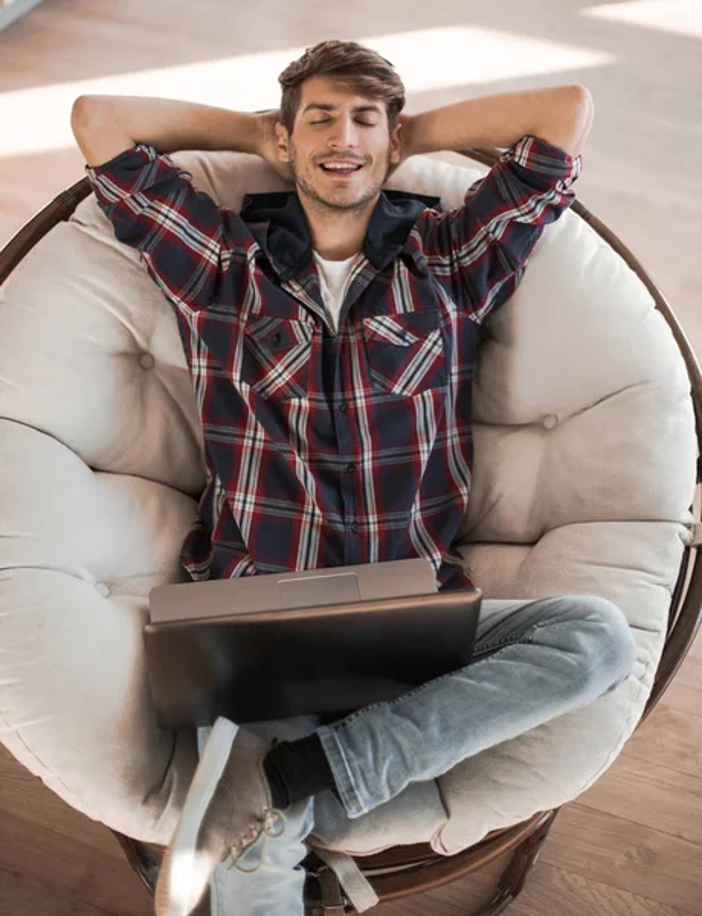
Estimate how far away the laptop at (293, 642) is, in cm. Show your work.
Edges: (146, 661), (477, 627)
True size: about 34.4 cm
Size in the image = sqrt((477 - 146)^2 + (661 - 627)^2) = 333 px
Focal length: about 980 px
Depth = focal length * true size / size in the image = 980 * 34.4 / 333 = 101.2 cm
